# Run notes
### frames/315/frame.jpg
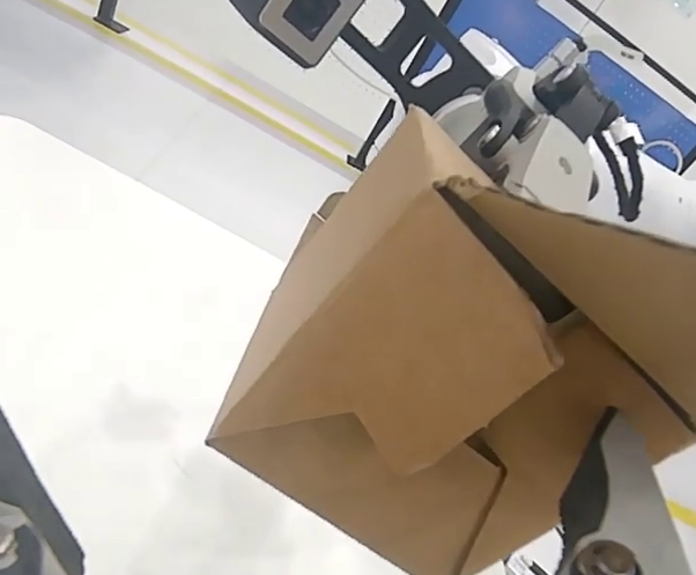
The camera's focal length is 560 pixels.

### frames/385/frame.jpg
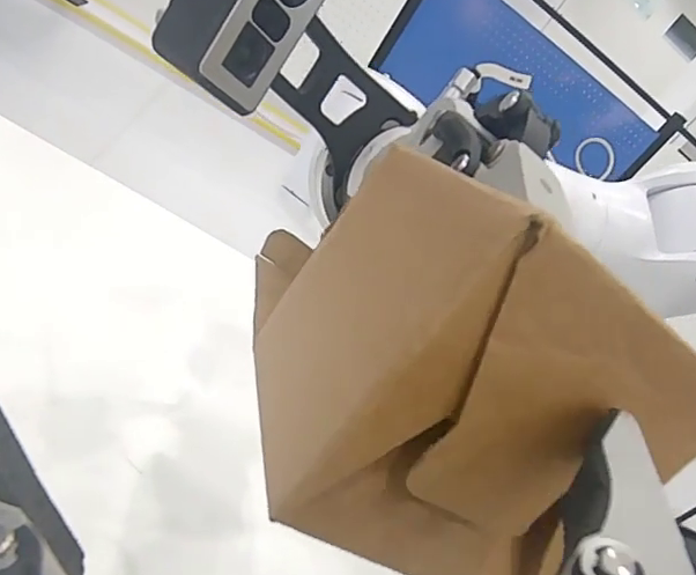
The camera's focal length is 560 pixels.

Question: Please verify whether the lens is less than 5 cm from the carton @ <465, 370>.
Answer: No.

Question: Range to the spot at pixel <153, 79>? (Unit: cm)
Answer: 265.8

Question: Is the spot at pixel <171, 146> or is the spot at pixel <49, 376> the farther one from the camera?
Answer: spot at pixel <171, 146>

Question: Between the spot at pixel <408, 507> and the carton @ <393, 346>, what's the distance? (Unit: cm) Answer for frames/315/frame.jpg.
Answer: 4.9

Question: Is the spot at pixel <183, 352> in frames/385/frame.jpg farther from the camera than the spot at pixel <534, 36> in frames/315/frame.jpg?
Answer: No.

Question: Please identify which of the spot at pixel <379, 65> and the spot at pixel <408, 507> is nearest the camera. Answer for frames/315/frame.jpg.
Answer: spot at pixel <408, 507>

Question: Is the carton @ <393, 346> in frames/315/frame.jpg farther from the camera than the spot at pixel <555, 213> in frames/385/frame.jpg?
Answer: No.

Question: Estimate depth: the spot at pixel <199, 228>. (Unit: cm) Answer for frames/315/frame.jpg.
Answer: 61.8

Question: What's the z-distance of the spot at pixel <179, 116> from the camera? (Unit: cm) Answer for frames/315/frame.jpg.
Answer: 251.0

